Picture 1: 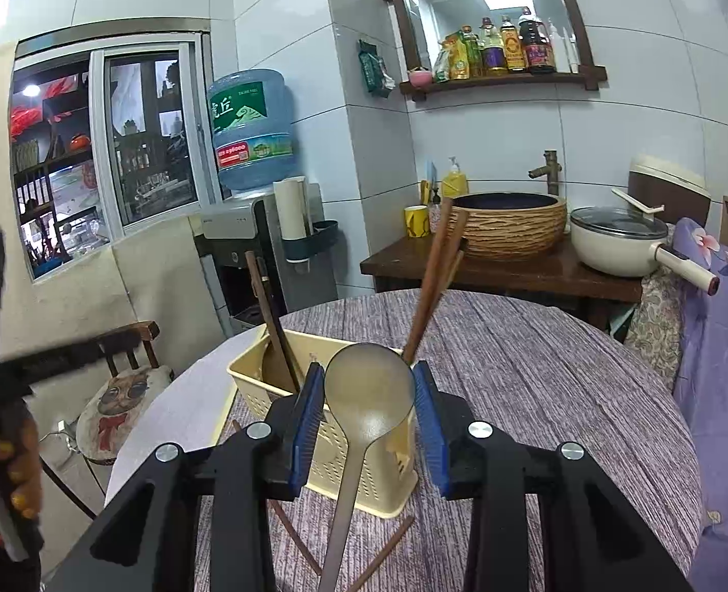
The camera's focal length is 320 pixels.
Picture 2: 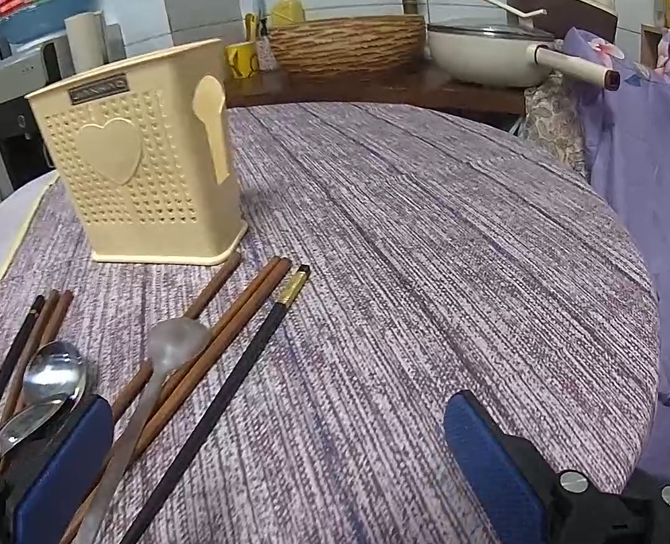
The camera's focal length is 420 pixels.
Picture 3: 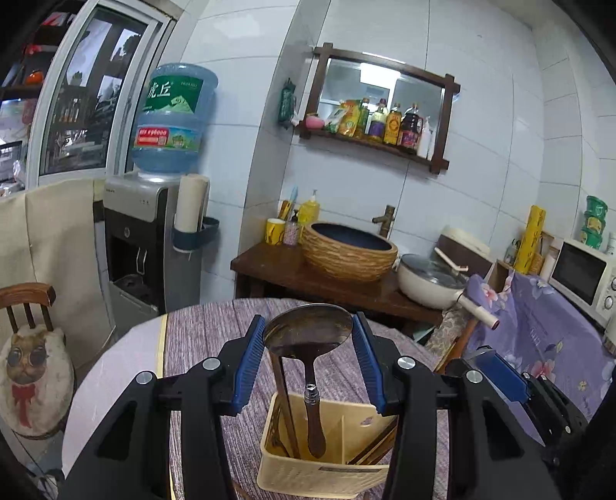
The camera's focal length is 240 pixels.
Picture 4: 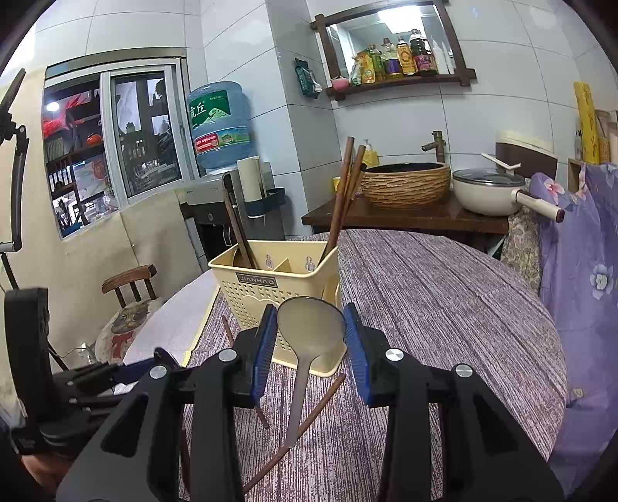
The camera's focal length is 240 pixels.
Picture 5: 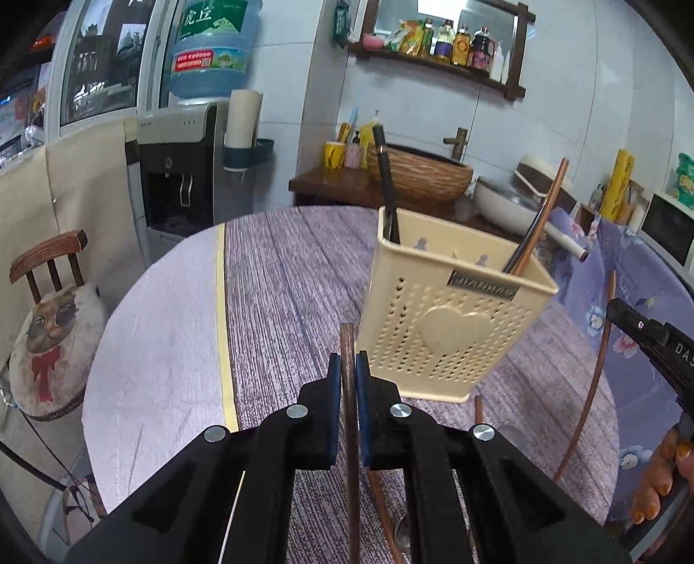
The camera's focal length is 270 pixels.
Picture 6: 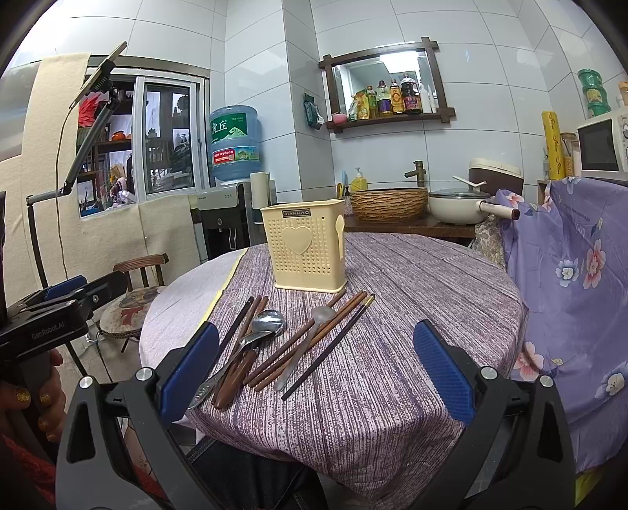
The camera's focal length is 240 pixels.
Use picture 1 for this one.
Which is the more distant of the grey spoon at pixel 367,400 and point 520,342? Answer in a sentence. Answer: My answer is point 520,342.
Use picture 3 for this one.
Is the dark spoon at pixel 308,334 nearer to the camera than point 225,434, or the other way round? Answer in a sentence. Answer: I'd say the dark spoon at pixel 308,334.
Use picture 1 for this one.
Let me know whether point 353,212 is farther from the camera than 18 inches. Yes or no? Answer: Yes
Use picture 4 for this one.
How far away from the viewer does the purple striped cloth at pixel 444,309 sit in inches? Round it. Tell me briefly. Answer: About 13 inches from the camera.
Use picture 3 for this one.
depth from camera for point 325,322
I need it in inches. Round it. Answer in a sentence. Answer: It's 4 inches away.
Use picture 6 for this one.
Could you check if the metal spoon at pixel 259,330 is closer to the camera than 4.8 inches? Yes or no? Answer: No
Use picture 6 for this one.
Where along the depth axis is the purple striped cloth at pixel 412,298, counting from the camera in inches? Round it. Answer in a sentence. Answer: I'd say 14 inches.
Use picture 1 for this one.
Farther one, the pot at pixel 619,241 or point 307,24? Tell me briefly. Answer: Looks like point 307,24.
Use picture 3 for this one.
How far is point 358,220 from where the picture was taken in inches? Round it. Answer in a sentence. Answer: It's roughly 45 inches from the lens.
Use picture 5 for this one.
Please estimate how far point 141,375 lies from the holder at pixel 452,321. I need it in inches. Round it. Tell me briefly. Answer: ~11 inches
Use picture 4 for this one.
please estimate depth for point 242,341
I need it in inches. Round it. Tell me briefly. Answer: Looks like 4 inches.
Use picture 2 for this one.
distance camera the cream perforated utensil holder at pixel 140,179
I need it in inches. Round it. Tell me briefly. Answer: Looks like 10 inches.
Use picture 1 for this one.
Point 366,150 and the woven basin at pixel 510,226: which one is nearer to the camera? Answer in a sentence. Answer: The woven basin at pixel 510,226 sits closer.
